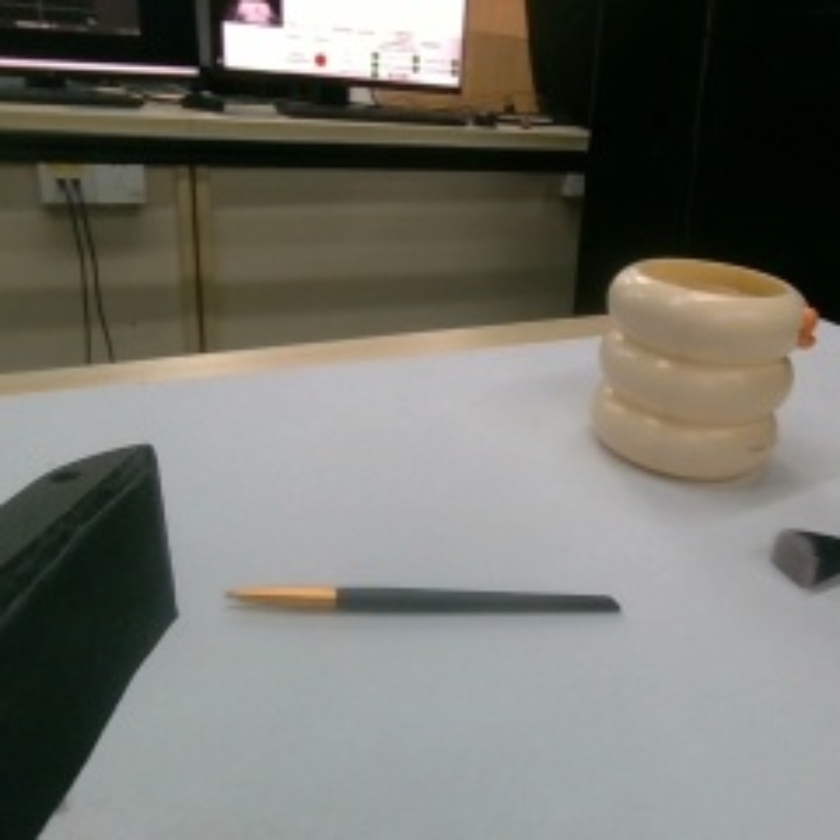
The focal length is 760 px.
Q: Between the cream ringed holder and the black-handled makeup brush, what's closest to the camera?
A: black-handled makeup brush
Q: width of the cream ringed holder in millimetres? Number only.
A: 99
